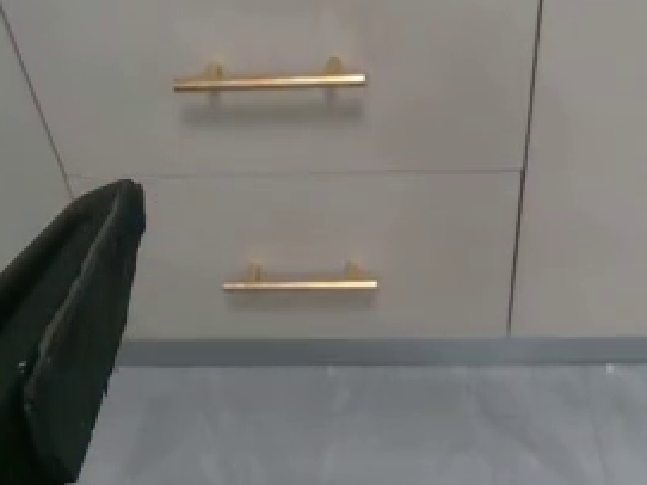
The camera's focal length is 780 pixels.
1. Depth ordering question: the spot at pixel column 13, row 115 in front of the spot at pixel column 631, row 22 relative to the camera? Answer yes or no.
No.
2. Find the depth of the spot at pixel column 524, row 481.
0.789 meters.
3. Tell me if the spot at pixel column 583, row 96 is beyond 1.3 meters from the camera. Answer yes or no.
No.
4. Please tell me the depth of the spot at pixel column 483, row 271 as seen from the camera.
0.813 meters.
5. Could you estimate how far the spot at pixel column 32, row 15 is from the camera?
0.617 meters.
6. Would the spot at pixel column 392, row 13 be more than 0.25 meters from the camera in this shot? Answer yes or no.
Yes.
